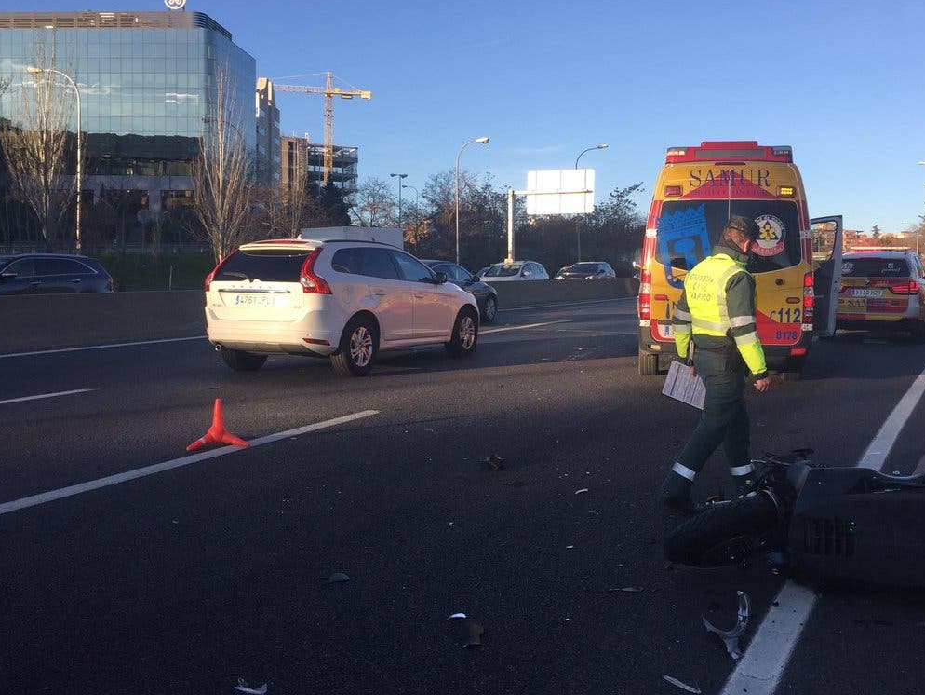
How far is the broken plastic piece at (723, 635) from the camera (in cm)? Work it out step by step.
Endpoints: (705, 616), (736, 659)
Actual size ~ 22.2 cm
Size in pixels = sqrt((736 - 705)**2 + (659 - 616)**2) = 53 px
Focal length ~ 980 px
Distance from the camera = focal length * actual size / size in pixels = 980 * 22.2 / 53 = 410.5 cm
